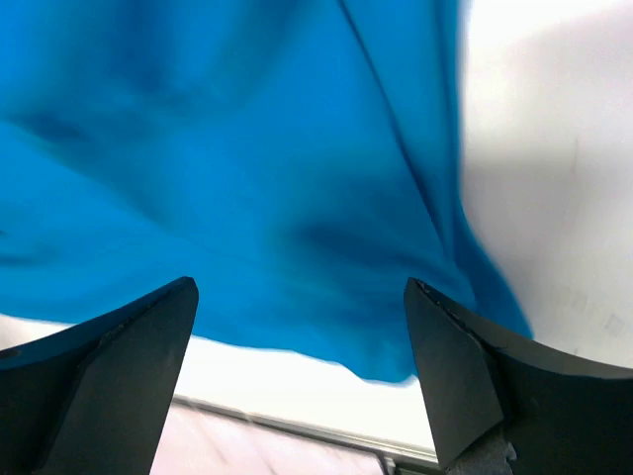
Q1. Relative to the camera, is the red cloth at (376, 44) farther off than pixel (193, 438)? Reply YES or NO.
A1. I can't answer that: there isn't a red cloth in the photo.

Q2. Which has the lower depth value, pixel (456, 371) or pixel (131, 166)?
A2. Of pixel (456, 371) and pixel (131, 166), the one in front from the camera's view is pixel (456, 371).

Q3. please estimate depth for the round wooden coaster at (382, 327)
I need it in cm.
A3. There isn't a round wooden coaster in this view.

